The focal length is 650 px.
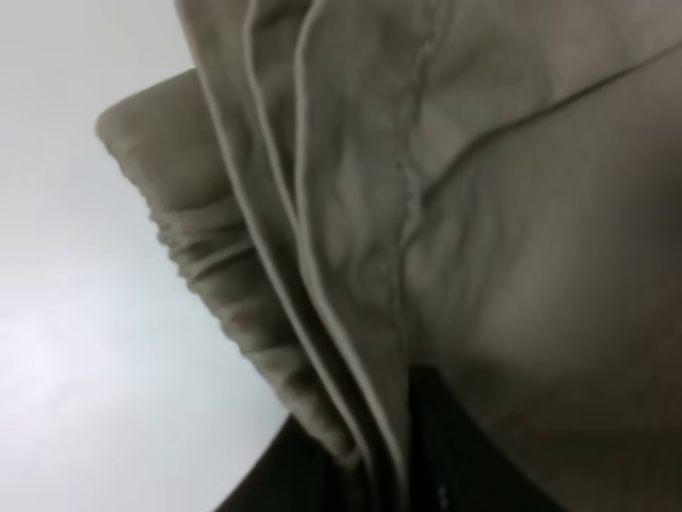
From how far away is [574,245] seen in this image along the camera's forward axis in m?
0.150

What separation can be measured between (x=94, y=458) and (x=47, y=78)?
0.348ft

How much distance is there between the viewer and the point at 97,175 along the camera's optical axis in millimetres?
182

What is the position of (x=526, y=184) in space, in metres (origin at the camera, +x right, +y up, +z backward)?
(0.043, 0.016, -0.149)

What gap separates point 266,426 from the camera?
0.592 ft

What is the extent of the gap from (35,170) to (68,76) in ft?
0.091

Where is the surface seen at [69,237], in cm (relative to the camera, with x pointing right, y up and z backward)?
(-7.5, 0.5, -18.2)

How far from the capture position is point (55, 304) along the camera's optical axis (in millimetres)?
181

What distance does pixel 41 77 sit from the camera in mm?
183

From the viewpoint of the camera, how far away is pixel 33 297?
0.181 meters

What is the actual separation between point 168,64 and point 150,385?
9.0 centimetres

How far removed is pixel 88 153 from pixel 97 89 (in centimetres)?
1.8

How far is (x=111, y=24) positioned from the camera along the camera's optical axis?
182 millimetres

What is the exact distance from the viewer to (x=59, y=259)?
0.596 feet

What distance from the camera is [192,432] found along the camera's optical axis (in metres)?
0.180

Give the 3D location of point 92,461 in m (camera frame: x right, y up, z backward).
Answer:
(-0.068, -0.057, -0.180)

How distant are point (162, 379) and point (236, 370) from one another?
0.80 inches
